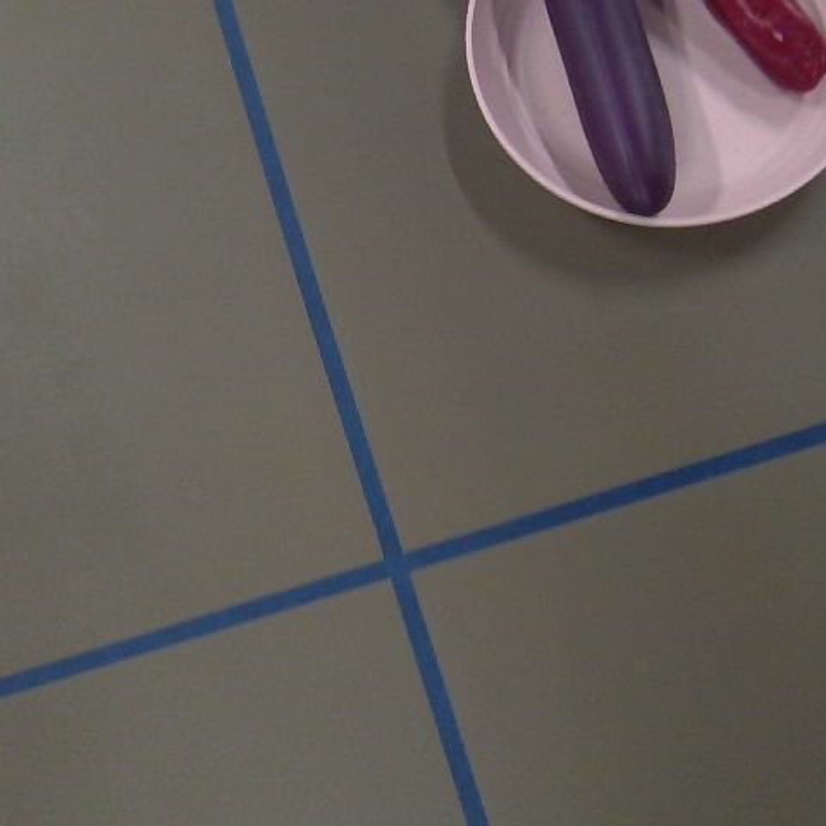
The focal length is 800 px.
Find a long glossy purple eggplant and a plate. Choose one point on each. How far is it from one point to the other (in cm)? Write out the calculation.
Long glossy purple eggplant: pixel (611, 69), depth: about 36.7 cm
Plate: pixel (752, 141), depth: about 39.7 cm
Gap across the image: about 7.9 cm
Depth gap = 39.7 - 36.7 = 3.0 cm
Straight-line distance = sqrt(gap across the image^2 + depth gap^2) = sqrt(7.9^2 + 3.0^2) = 8.5 cm
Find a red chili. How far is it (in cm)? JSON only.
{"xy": [783, 42], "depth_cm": 37.8}
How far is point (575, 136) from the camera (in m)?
0.40
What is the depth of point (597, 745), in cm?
38.2
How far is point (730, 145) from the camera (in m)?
0.40
